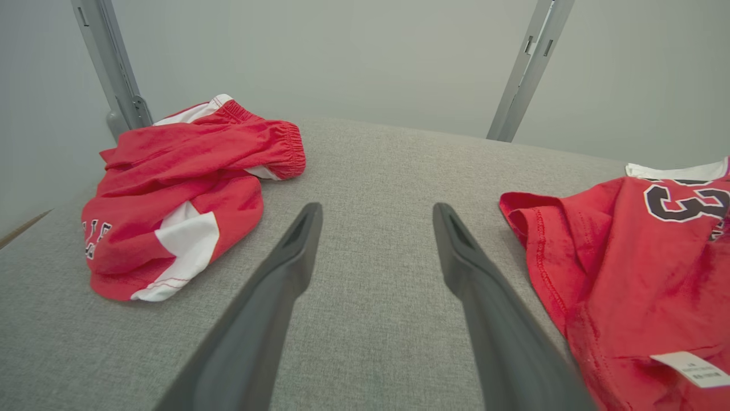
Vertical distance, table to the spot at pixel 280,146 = 3.6 cm.
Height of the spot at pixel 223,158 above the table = 3.7 cm.
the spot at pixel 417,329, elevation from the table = 0.0 cm.
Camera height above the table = 18.2 cm.
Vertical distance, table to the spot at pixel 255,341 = 11.6 cm.
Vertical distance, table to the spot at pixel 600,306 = 2.5 cm.
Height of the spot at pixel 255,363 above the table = 11.5 cm.
